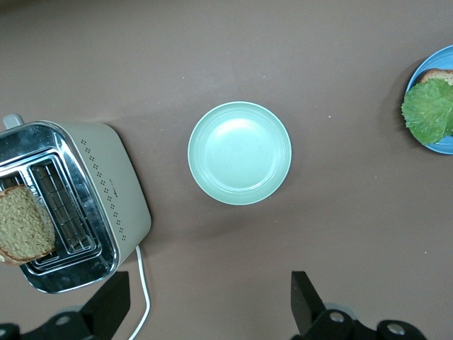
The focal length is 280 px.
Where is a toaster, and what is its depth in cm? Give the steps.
Pixel: (74, 166)
Edges: (54, 123), (96, 281)
Size in pixels = sqrt((96 - 54)^2 + (281 - 123)^2) = 163 px
Real size ≈ 23.6 cm
Depth = focal length * real size / size in pixels = 280 * 23.6 / 163 = 40.5 cm
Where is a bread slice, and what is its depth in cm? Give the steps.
Pixel: (27, 231)
Edges: (27, 188), (27, 261)
Size in pixels = 261 - 188 = 73 px
Real size ≈ 10.4 cm
Depth = focal length * real size / size in pixels = 280 * 10.4 / 73 = 39.9 cm
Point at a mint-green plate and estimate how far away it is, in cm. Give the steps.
Pixel: (239, 144)
Edges: (187, 153), (291, 153)
Size in pixels = 291 - 187 = 104 px
Real size ≈ 19.8 cm
Depth = focal length * real size / size in pixels = 280 * 19.8 / 104 = 53.3 cm
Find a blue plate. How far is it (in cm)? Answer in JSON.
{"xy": [441, 60], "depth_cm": 50.5}
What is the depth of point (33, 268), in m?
0.403
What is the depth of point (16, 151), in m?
0.373
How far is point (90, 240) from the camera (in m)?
0.397
